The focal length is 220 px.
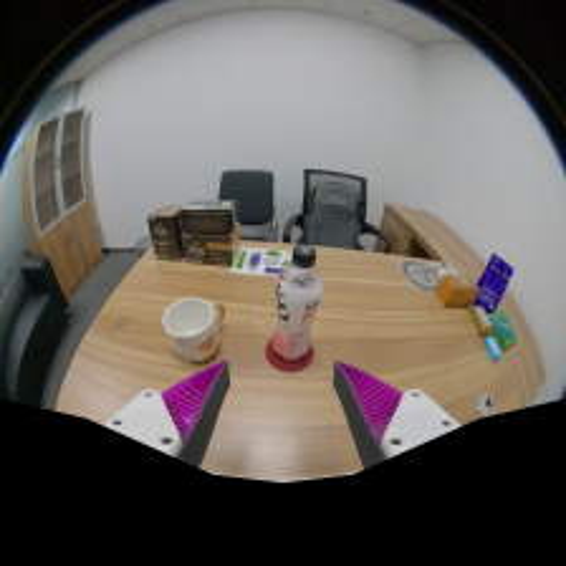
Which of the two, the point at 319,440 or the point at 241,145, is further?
the point at 241,145

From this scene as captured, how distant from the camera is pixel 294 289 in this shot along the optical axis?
0.930 feet

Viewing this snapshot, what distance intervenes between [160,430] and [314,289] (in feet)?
0.809

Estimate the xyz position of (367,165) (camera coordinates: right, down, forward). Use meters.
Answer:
(0.662, -0.918, 1.473)

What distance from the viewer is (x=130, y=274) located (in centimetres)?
54.6

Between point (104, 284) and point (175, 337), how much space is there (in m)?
1.946

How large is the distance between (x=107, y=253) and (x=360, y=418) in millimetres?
2847

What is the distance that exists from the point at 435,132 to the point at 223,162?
1.744 m

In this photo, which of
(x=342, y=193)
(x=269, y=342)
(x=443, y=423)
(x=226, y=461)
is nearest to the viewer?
(x=443, y=423)

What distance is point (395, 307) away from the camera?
0.518 m

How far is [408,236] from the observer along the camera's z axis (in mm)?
1076

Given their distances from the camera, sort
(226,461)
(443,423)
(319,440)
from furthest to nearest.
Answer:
1. (319,440)
2. (226,461)
3. (443,423)

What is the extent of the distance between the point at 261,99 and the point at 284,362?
1687mm

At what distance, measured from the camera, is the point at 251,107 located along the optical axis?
1221 mm

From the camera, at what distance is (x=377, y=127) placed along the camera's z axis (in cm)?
126.7

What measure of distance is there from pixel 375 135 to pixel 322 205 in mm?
857

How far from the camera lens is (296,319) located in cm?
30.7

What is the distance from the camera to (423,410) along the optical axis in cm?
7.5

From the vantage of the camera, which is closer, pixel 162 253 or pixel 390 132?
pixel 162 253

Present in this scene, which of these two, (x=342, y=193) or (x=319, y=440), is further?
(x=342, y=193)

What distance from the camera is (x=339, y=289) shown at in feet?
1.840

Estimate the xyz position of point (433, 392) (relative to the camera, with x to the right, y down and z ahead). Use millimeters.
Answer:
(297, 219, 317)

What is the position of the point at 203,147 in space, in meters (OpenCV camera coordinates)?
(-0.622, -1.046, 1.404)
